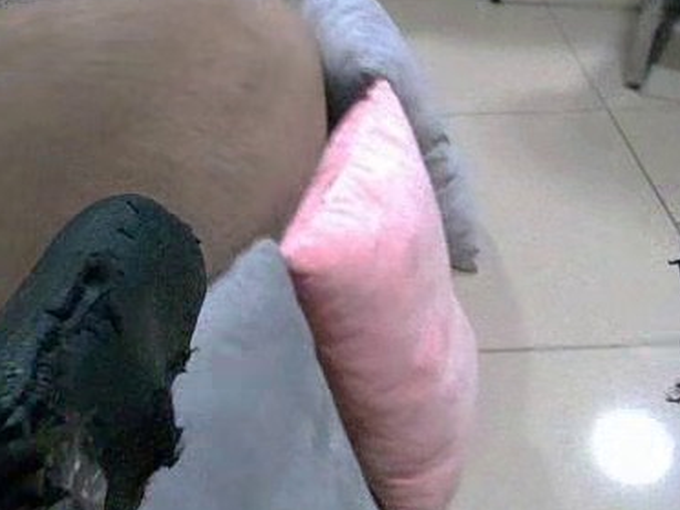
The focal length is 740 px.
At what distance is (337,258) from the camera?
56.0 cm

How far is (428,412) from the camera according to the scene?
26.35 inches

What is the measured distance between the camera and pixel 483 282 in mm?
1008

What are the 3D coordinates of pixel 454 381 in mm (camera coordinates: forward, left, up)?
(704, -106, -116)

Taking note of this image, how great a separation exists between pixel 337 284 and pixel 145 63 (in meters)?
0.284

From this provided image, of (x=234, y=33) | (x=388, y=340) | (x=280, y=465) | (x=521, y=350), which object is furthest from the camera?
(x=521, y=350)

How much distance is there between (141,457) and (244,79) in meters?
0.632

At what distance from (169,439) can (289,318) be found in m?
0.420

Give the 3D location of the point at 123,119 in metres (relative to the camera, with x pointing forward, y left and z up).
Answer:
(0.603, 0.173, 0.109)

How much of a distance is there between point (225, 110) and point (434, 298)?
0.245 m

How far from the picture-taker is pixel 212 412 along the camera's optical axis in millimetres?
450

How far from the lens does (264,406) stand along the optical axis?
0.473 meters

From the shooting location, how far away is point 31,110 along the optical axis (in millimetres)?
612

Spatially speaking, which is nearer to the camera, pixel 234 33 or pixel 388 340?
pixel 388 340

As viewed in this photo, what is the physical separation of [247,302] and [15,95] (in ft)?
0.989

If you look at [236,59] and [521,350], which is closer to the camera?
[236,59]

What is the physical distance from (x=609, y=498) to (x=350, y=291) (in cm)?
41.3

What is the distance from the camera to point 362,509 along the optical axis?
55.7 cm

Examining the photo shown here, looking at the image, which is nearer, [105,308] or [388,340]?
[105,308]

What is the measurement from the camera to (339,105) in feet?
2.680

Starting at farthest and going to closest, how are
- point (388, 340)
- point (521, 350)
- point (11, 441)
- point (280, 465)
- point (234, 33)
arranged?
point (521, 350) → point (234, 33) → point (388, 340) → point (280, 465) → point (11, 441)

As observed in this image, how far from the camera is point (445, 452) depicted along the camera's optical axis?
2.333 ft

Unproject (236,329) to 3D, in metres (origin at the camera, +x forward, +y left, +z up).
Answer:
(0.481, 0.064, -0.046)
